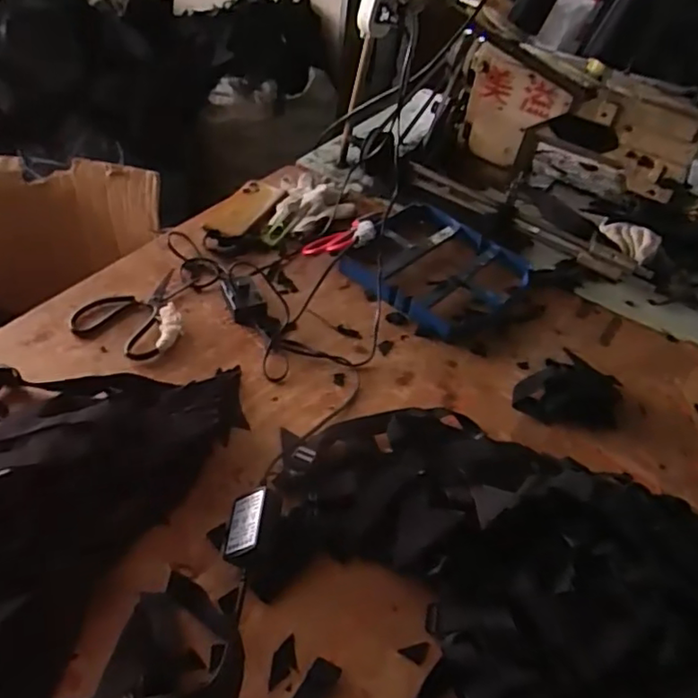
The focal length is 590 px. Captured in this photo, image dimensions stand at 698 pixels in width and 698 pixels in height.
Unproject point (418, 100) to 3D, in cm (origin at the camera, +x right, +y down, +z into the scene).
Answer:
(13.9, -49.5, 118.3)

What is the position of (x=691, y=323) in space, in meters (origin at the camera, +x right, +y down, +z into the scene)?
(0.523, -0.039, 0.905)

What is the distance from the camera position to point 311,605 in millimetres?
561

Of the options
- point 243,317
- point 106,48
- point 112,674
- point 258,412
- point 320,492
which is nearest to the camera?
point 112,674

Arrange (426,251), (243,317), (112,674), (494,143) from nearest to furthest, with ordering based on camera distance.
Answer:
1. (112,674)
2. (243,317)
3. (426,251)
4. (494,143)

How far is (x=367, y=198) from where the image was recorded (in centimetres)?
103.7

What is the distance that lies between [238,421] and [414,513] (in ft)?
0.70

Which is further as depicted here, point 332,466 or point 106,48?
point 106,48

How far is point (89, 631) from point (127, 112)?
1340 millimetres

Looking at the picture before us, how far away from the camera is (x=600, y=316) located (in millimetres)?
894

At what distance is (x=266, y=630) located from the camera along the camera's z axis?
1.772 ft

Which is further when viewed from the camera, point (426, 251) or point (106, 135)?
point (106, 135)

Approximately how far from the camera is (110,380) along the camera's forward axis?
0.68m

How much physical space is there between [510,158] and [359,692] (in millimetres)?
930

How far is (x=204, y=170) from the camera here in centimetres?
163.4

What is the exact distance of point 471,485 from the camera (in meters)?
0.64

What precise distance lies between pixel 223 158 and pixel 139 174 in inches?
18.66

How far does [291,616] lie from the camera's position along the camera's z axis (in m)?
0.55

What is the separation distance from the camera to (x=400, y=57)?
37.75 inches

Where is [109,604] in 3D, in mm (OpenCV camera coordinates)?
(-220, 234, 544)

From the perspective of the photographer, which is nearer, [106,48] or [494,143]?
[494,143]

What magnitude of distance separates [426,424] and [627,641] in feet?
0.93

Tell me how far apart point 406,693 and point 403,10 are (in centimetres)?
88.3
